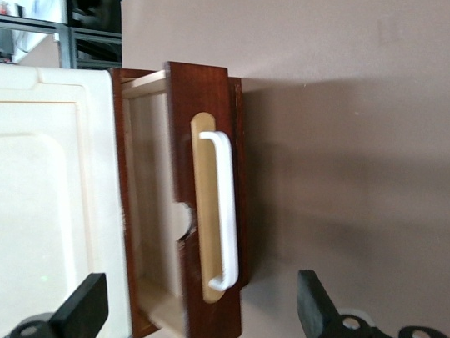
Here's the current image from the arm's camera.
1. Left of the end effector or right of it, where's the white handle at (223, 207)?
right
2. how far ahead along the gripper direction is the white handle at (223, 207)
about 172 millimetres
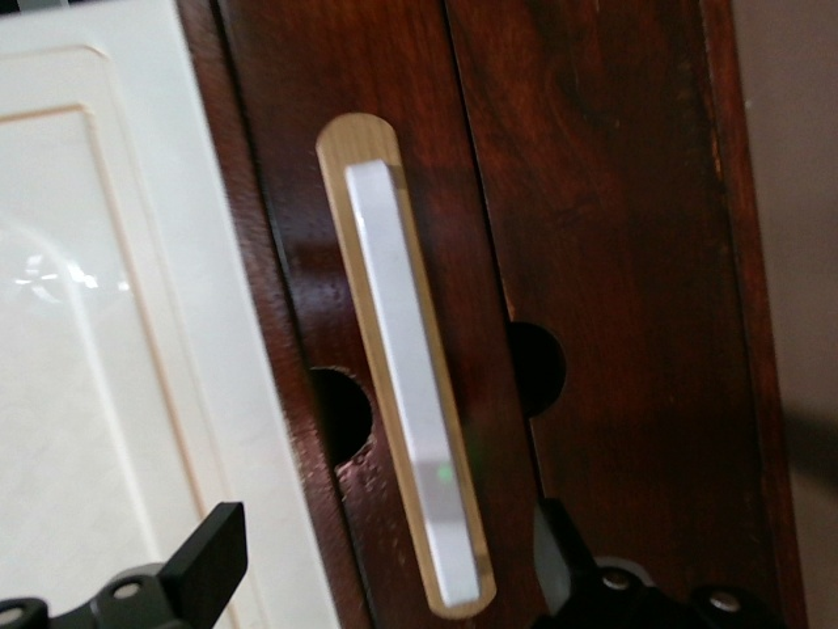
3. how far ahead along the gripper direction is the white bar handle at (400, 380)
about 13 millimetres
